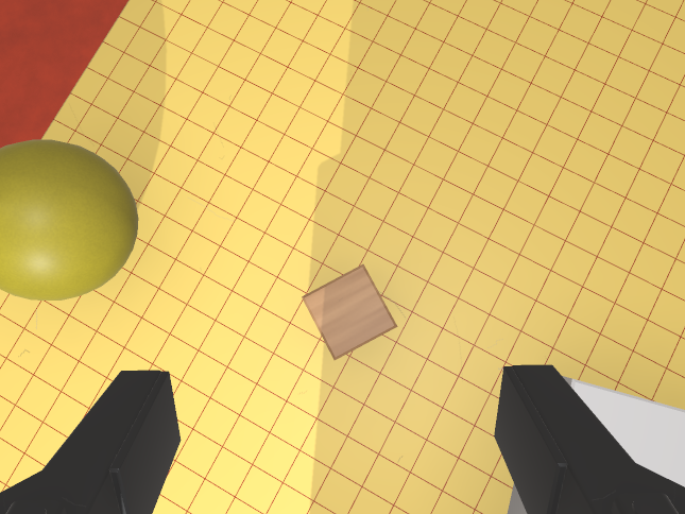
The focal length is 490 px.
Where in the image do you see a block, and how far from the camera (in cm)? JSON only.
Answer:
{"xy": [348, 311], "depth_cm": 16.8}

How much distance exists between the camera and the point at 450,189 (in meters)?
0.198

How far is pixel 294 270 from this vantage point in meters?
0.195

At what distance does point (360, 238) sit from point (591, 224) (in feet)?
0.301

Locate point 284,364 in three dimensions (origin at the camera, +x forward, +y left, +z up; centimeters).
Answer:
(19.1, 2.3, -4.2)

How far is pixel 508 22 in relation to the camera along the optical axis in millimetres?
207

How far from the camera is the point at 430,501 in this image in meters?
0.184

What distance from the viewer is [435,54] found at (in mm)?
206

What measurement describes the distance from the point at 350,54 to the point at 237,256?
0.098m

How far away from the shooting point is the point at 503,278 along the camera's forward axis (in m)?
0.193

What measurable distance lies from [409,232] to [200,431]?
0.114 meters

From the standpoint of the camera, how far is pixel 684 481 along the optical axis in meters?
0.154

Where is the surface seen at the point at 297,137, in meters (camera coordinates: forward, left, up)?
(0.202, 0.019, 0.050)

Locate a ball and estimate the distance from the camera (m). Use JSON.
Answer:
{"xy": [45, 220], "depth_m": 0.145}

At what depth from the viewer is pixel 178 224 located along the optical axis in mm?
199

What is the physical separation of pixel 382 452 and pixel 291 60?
16.5 cm
